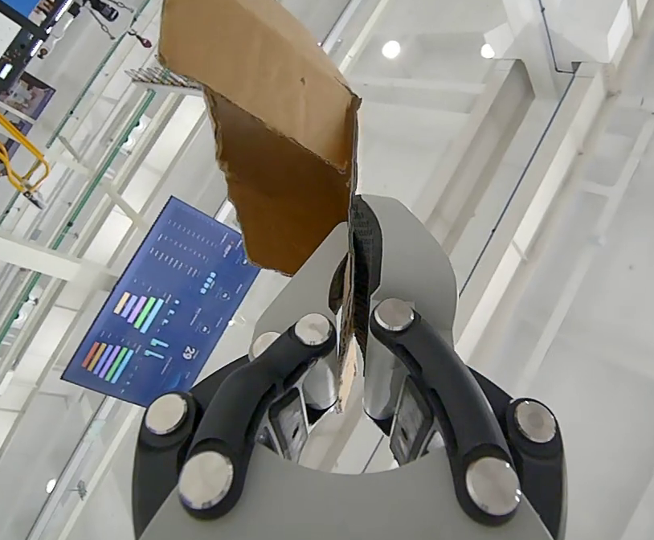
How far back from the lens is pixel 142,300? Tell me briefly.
The camera is separated from pixel 142,300 by 3.22 meters.
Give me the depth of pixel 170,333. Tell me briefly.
Pixel 170,333 sits 3.40 meters from the camera.
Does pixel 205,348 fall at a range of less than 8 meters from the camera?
yes
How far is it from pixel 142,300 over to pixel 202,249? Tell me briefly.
The distance separating pixel 142,300 and pixel 202,249 is roughly 0.58 meters.
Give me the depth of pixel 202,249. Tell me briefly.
The distance between the lens and pixel 202,249 is 3.37 meters.
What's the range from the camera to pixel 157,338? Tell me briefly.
The distance from the camera to pixel 157,338 is 3.35 meters.
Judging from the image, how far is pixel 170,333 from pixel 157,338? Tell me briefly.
The distance of pixel 170,333 from pixel 157,338 is about 0.10 meters.
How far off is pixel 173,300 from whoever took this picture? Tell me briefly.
The range from the camera to pixel 173,300 is 3.34 meters.
